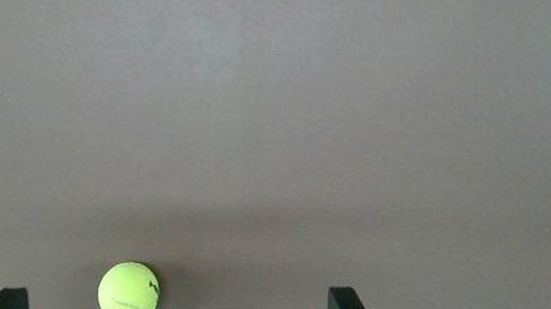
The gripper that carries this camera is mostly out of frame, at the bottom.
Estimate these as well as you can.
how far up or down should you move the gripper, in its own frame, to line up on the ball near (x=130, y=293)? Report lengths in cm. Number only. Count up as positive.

-16.3

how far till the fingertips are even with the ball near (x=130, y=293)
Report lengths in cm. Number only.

34.8

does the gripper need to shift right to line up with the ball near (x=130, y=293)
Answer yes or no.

no

